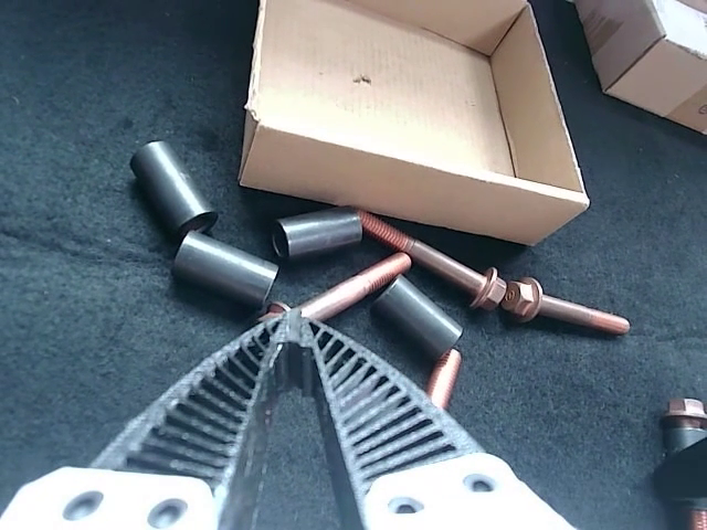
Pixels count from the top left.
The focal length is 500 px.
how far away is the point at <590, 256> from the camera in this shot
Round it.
That's 27 centimeters.
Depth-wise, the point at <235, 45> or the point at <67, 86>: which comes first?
The point at <67, 86>, by the look of it.
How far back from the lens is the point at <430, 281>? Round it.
Somewhere near 21 centimeters.
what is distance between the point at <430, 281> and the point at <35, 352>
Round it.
I get 14 centimeters.
